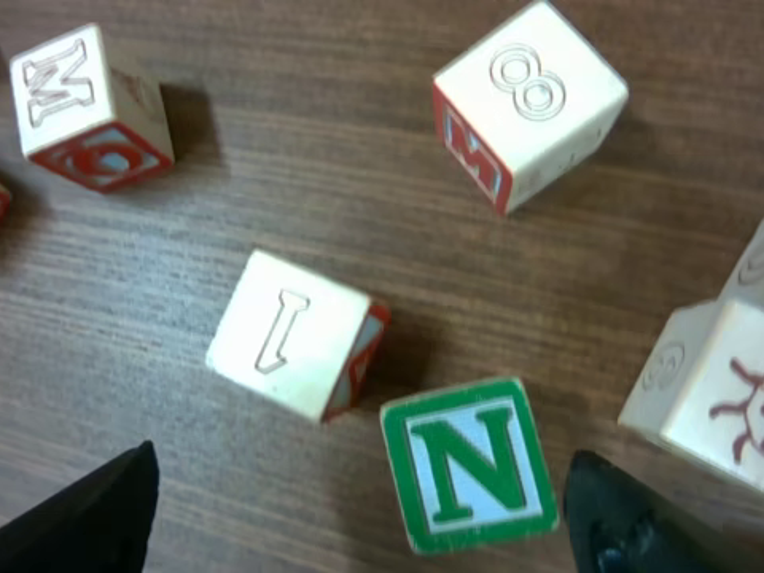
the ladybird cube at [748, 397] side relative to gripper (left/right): right
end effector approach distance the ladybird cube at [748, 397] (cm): 1.0
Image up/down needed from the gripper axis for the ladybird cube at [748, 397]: up
